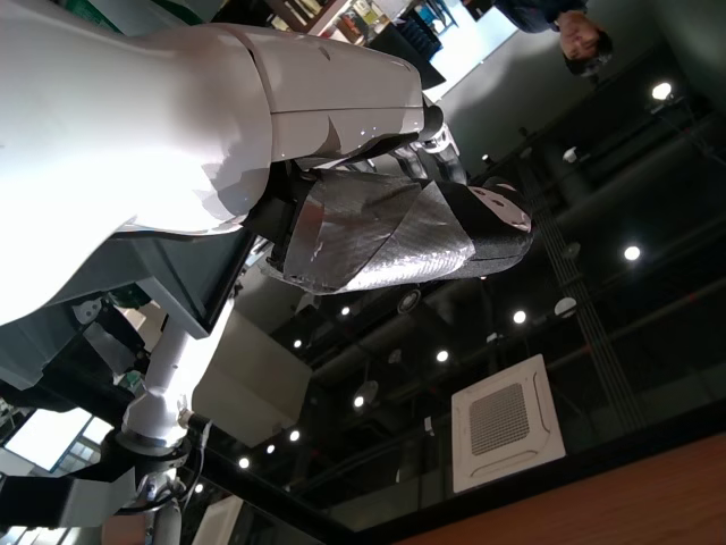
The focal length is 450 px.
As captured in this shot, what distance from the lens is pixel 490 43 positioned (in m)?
6.154

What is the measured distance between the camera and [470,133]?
6.608 metres

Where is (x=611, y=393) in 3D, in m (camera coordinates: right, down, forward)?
(1.956, 0.982, 3.639)

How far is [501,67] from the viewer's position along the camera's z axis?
20.366ft

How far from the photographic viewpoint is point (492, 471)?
323.9 centimetres

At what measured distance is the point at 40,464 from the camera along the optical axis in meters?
2.920

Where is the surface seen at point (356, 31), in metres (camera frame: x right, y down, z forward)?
(-0.054, -0.811, 1.493)

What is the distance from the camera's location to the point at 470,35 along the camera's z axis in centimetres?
615.1

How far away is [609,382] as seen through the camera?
3712 mm

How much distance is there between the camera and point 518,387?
3.592 meters

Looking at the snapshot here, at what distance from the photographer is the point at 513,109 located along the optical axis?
640.6 centimetres

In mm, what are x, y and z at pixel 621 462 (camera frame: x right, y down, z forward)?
(404, 309, 723)
